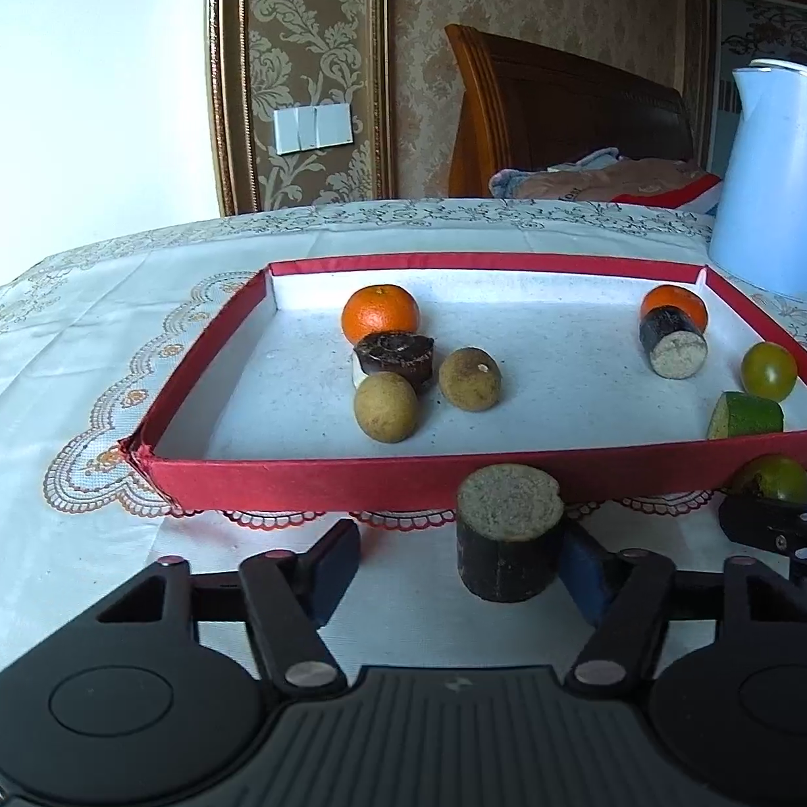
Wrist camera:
Scanning the image like a line of Arabic text, which would you come to first, the mandarin @ 376,307 or the kettle @ 785,220? Answer: the kettle
Sorting items by how far they are from the camera, closest first, does the kettle @ 785,220 come after the small brown fruit @ 470,378? Answer: yes
If you set aside whichever of the small brown fruit @ 470,378 and the kettle @ 785,220 is farther from the camera, is the small brown fruit @ 470,378 what remains? Answer: yes
If this photo were flipped vertically, top to bottom, would the kettle @ 785,220 be on the right or left side of the mandarin @ 376,307? Answer: right
